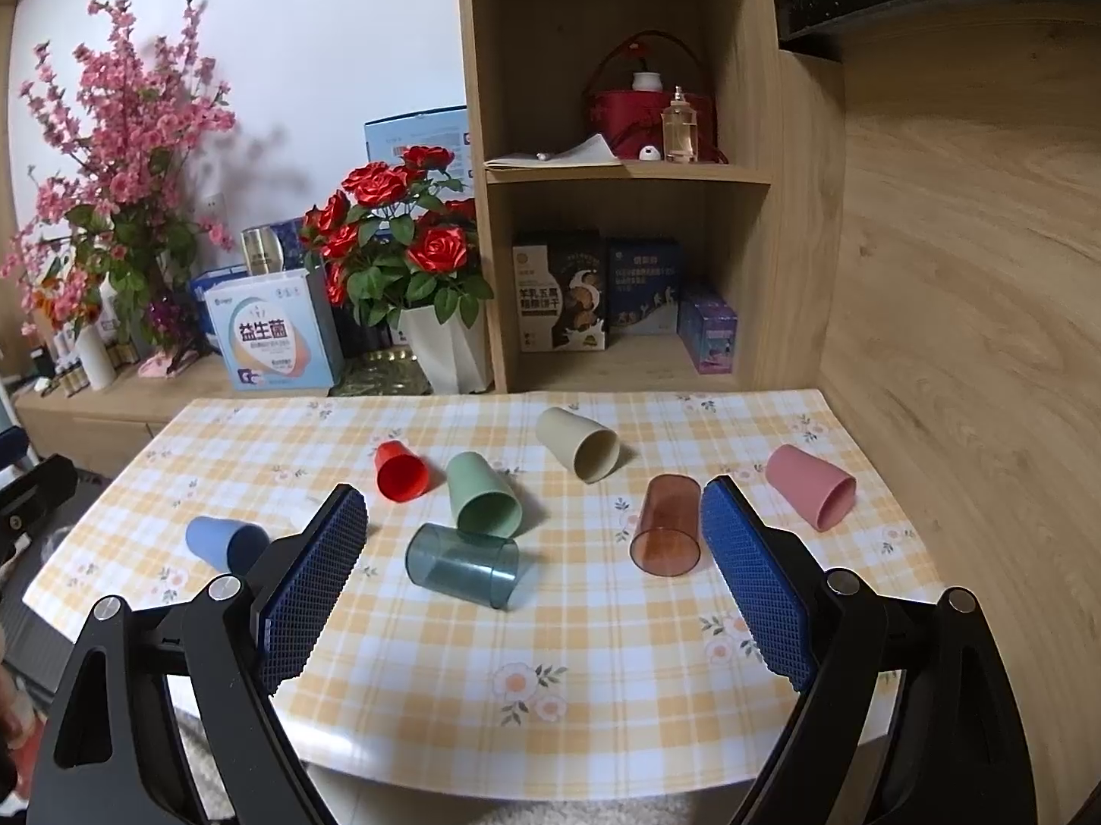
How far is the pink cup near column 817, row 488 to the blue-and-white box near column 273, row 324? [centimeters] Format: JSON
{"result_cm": 94.0}
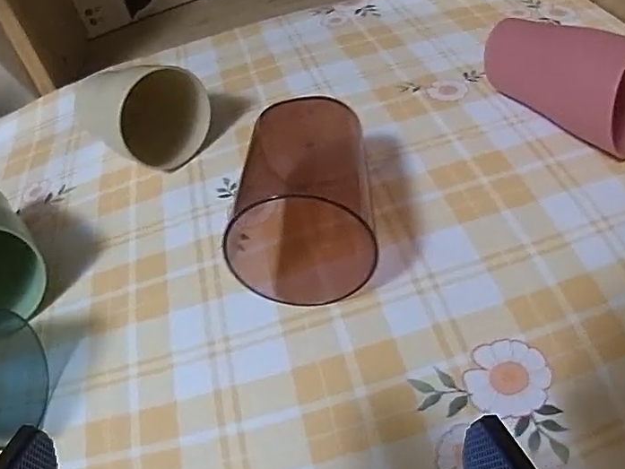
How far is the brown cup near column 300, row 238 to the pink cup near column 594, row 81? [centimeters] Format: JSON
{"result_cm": 18.9}
